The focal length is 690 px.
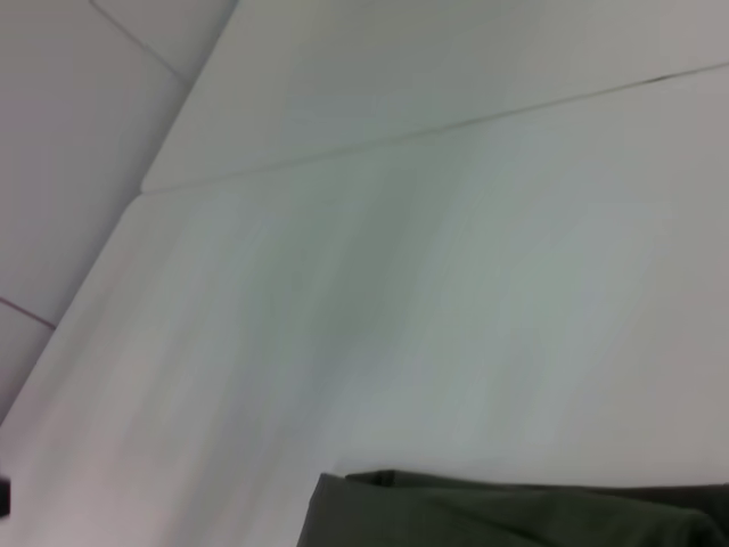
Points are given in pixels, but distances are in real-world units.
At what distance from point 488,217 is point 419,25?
11.00 inches

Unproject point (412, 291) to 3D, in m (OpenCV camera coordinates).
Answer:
(0.028, 0.010, 0.465)

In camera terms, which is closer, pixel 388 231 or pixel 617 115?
pixel 617 115

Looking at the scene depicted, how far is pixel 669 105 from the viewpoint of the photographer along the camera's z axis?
0.40m

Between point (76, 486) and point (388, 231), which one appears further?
point (76, 486)

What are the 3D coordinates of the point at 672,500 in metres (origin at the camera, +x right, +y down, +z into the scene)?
(0.125, 0.094, 0.290)

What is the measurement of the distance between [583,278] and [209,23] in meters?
0.86

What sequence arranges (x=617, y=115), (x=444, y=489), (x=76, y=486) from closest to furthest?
(x=444, y=489) → (x=617, y=115) → (x=76, y=486)

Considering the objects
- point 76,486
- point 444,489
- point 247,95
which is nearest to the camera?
point 444,489

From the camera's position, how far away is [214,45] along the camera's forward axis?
1.07 m

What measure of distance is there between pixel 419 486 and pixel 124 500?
307 mm

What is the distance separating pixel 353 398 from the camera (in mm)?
447

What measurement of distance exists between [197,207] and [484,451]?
0.51 metres

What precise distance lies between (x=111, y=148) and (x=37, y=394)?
13.61 inches

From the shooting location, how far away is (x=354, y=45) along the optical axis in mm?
722

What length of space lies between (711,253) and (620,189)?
2.86 inches

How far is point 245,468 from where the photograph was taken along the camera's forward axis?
47.9cm

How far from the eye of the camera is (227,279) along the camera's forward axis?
0.65 m

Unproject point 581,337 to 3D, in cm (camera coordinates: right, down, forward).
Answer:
(10.9, 3.2, 36.0)

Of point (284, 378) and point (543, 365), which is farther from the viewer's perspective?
point (284, 378)

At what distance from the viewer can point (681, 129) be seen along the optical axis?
38.9 centimetres

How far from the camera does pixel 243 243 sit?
661mm

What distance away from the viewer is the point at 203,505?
0.49 meters
